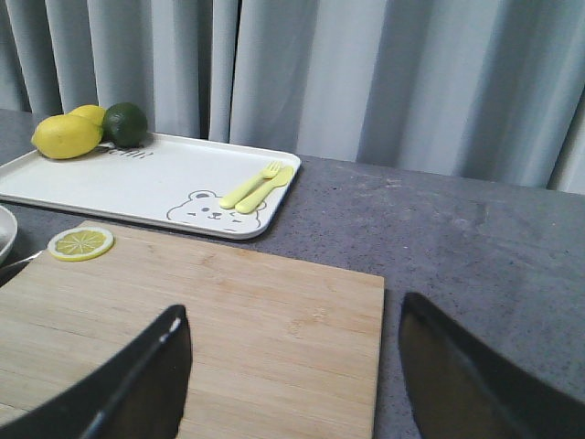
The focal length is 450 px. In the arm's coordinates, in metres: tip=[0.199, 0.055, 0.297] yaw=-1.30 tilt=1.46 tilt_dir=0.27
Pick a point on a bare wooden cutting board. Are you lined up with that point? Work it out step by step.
Bare wooden cutting board: at (238, 320)
Where the gripper would land if lowered straight down: below the picture
Gap right in the picture ~ -0.042 m
Gap up in the picture ~ 0.200 m
Picture right, in the arm's axes = (cos(yaw), sin(yaw)) = (cos(-1.30), sin(-1.30)) = (0.267, -0.964)
Picture up, in the arm's axes = (-sin(yaw), cos(yaw)) = (0.964, 0.267)
Move = gap right * picture right + gap up * picture up = -0.042 * (0.267, -0.964) + 0.200 * (0.964, 0.267) = (0.182, 0.094) m
Target = tip + move = (0.199, 0.055) + (0.182, 0.094) = (0.381, 0.149) m
Distance to move = sqrt(0.182**2 + 0.094**2) = 0.205 m
Lined up (within 0.02 m)? 0.205 >= 0.02, so no
